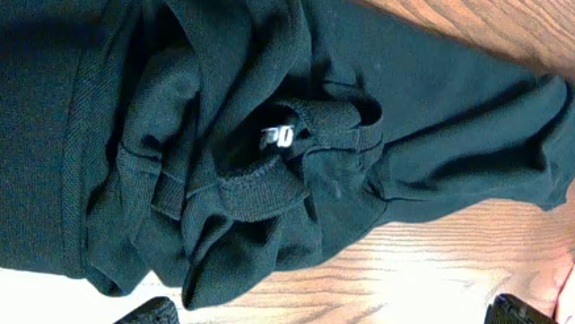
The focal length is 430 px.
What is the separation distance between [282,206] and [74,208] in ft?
0.27

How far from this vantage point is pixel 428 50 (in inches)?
10.67

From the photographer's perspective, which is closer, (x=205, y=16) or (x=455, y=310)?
(x=205, y=16)

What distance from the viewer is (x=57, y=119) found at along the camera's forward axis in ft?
0.56

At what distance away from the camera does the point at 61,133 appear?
6.79 inches

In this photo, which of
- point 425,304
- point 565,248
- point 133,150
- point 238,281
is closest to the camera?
point 133,150

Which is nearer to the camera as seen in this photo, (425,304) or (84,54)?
(84,54)

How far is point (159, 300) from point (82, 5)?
13.2 cm

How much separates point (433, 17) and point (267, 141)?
0.17 meters

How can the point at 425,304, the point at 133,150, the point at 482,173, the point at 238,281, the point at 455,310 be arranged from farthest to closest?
the point at 455,310, the point at 425,304, the point at 482,173, the point at 238,281, the point at 133,150

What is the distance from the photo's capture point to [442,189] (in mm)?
300

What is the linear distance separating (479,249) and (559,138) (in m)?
0.14

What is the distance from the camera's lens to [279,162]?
178 mm

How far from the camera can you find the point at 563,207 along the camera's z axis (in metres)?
0.51

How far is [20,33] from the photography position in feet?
0.55

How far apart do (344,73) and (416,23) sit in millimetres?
81

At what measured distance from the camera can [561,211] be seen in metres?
0.51

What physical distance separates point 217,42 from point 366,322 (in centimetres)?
26.9

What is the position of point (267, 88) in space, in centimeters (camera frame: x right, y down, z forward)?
(-0.8, -3.1, 18.2)

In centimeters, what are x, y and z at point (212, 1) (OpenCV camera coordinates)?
(-2.9, -6.4, 17.5)

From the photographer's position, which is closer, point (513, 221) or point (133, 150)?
point (133, 150)

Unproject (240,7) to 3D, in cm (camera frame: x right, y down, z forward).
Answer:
(-1.9, -6.4, 18.0)

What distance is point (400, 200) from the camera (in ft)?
0.97
